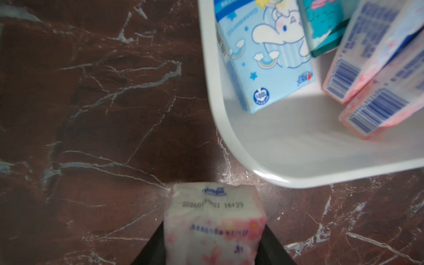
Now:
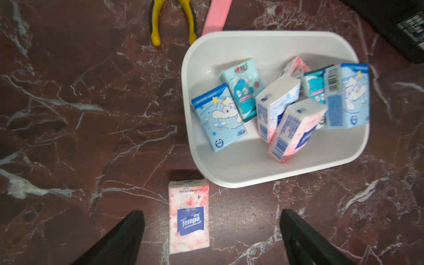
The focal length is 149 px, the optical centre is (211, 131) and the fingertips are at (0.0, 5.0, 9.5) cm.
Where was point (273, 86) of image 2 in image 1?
out of view
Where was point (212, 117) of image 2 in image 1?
[254, 40]
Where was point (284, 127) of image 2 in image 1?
[409, 66]
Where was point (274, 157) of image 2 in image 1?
[353, 127]
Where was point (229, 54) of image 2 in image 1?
out of view
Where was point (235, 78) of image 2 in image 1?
out of view
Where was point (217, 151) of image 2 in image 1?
[255, 112]
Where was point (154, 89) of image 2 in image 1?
out of view
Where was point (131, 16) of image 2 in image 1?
out of view
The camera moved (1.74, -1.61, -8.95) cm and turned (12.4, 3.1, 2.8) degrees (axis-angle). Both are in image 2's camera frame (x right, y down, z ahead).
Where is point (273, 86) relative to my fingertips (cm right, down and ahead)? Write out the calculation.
Same point in image 1: out of view, so can't triangulate
Depth ≈ 18.5 cm
Right of the camera ≈ 7.7 cm
Down from the camera ≈ -5.2 cm
From the fingertips = (right, down, depth) - fingertips = (7.7, -5.2, 18.5) - (0.0, 5.0, 9.5) = (7.7, -10.2, 9.0) cm
If I closed now, would that point be between the fingertips? no
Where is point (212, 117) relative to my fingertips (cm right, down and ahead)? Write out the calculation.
Same point in image 1: (254, 40)
Lens distortion: small
With the camera's turn undone = (254, 40) rotated by (-12.4, -3.1, -2.8) degrees = (238, 79)
Parallax in y = 79 - 117 = -38 px
Pixels from centre = 79 - 131 = -52 px
Depth = (focal length × move down - pixels from centre × move ahead) / parallax = (149 × (-1.61) - (-52) × (-8.95)) / (-38) = (-239.89 - 465.4) / (-38) = -705.29 / (-38) = 18.6 cm
Right of the camera = (x - centre x) × depth / focal length = (212 - 211) × 18.6 / 149 = 0.1 cm
Down from the camera = (y - centre y) × depth / focal length = (117 - 131) × 18.6 / 149 = -1.7 cm
From the fingertips = (right, down, depth) - fingertips = (0.1, -1.7, 18.6) - (0.0, 5.0, 9.5) = (0.1, -6.7, 9.1) cm
If I closed now, would that point be between the fingertips? no
